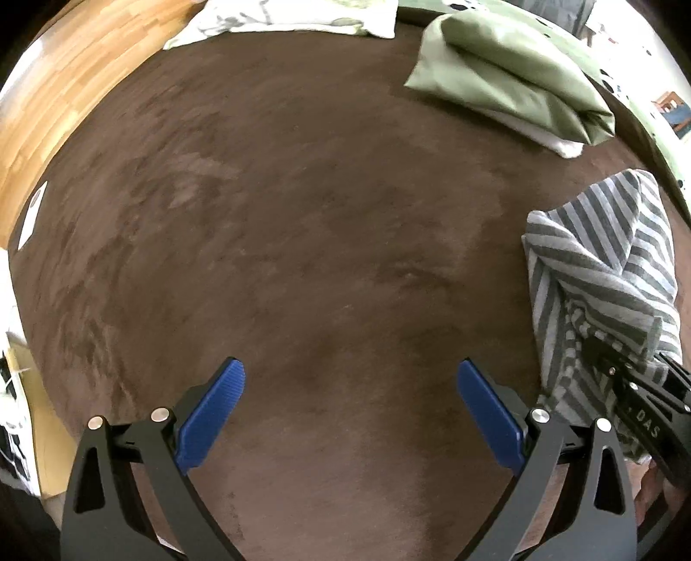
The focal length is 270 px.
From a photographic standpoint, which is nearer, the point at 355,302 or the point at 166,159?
the point at 355,302

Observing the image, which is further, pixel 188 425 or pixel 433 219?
pixel 433 219

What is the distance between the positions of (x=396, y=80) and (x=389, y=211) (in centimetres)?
23.2

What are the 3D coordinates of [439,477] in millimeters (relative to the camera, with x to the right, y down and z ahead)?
(66, 137, 151)

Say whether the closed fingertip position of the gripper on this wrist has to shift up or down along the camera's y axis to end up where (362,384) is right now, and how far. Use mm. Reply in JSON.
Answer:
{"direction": "down", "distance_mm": 30}

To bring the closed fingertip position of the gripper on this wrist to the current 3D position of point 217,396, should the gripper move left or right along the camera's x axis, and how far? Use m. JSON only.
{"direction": "left", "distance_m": 0.048}

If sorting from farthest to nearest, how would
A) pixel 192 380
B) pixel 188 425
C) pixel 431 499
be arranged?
1. pixel 192 380
2. pixel 431 499
3. pixel 188 425

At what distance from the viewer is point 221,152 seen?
9.30 inches

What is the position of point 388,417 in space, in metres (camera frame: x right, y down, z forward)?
(0.028, 0.088, 0.168)

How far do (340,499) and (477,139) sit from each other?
0.37m

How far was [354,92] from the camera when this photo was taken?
0.27 metres

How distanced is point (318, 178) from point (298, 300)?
113 mm

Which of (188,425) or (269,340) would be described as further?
(269,340)

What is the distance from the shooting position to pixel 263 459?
156 mm

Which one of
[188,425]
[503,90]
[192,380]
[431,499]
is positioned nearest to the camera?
[188,425]

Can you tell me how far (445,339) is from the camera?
0.19 m

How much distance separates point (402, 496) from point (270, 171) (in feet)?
0.96

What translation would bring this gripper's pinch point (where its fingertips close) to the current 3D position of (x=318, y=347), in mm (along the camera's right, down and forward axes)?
(-20, 5, 53)

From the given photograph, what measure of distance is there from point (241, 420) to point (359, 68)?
1.433 feet

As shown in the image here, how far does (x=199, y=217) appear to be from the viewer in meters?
0.21

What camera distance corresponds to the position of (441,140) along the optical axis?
0.24 m

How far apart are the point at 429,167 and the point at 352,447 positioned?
0.25 meters

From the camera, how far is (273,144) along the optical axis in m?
0.24

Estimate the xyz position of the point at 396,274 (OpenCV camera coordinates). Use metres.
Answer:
(0.037, -0.011, 0.201)

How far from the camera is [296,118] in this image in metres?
0.25

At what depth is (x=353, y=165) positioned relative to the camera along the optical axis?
0.23 m

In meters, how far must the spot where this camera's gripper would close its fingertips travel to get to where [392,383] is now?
0.06
